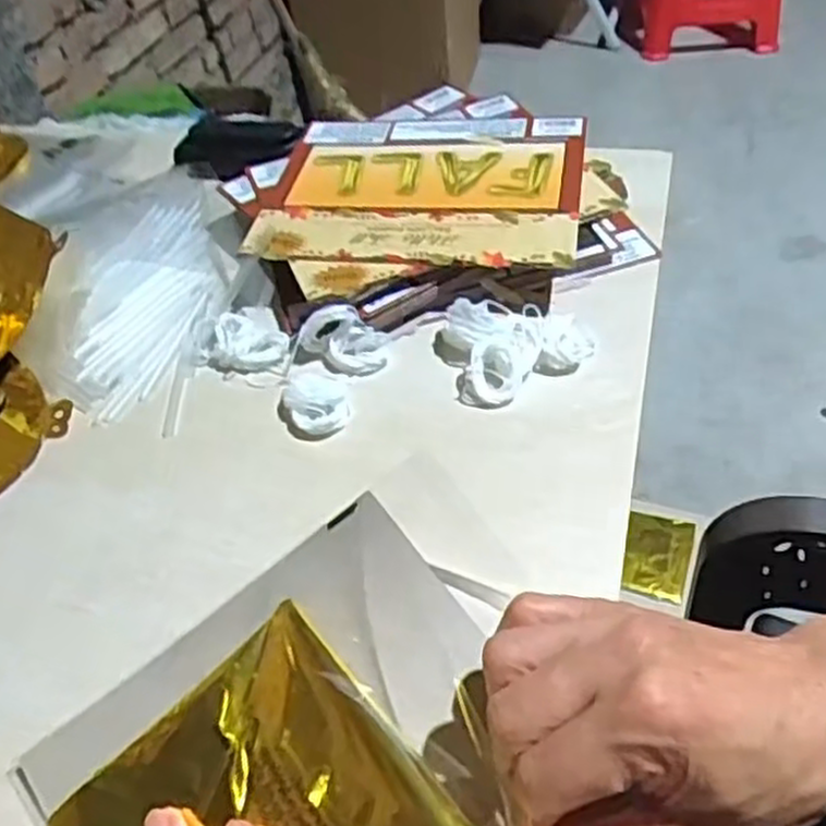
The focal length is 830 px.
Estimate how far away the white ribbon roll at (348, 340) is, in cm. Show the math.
Edges: (309, 317), (385, 365)
Physical span: about 4.8 cm
Span in pixels = sqrt((385 - 309)^2 + (365 - 317)^2) = 90 px
Depth = focal length * physical span / span in pixels = 830 * 4.8 / 90 = 44.3 cm
